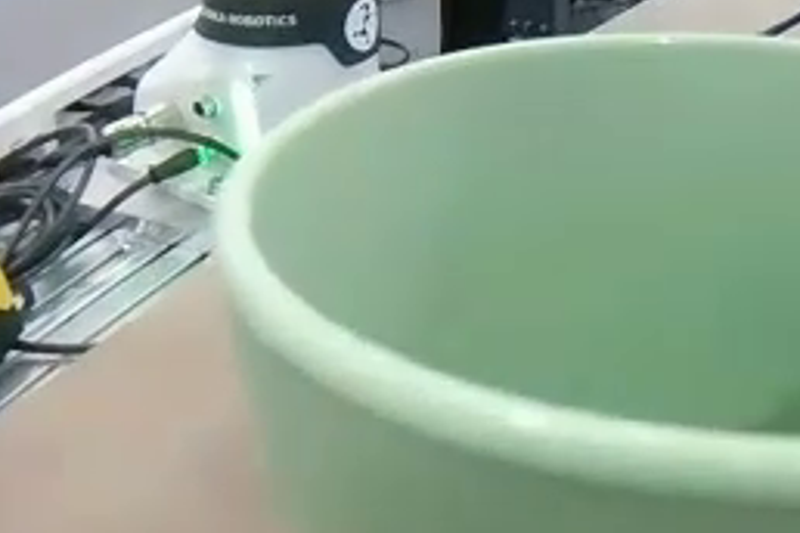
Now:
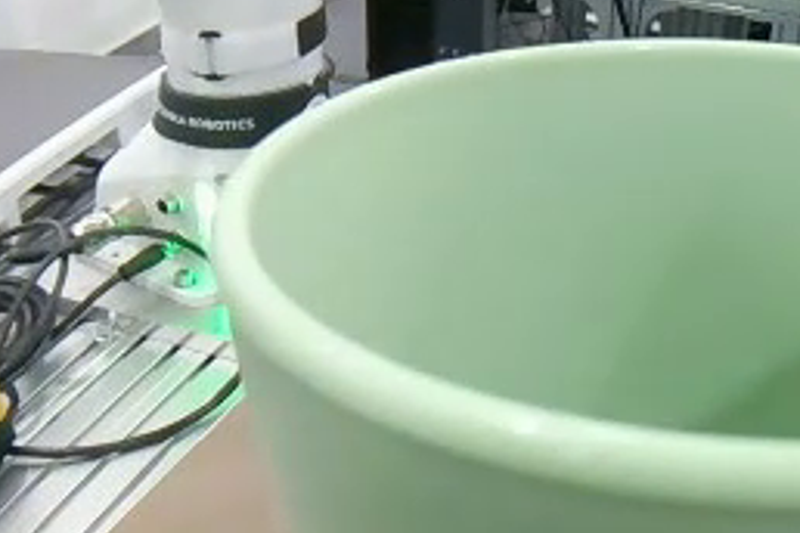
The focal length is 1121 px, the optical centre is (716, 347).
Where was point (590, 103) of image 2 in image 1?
moved
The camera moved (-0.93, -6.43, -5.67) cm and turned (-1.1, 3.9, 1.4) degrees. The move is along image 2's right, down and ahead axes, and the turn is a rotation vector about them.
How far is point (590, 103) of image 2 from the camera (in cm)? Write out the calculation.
Same point in image 1: it moved, so can't triangulate
Estimated depth ~ 11.3 cm
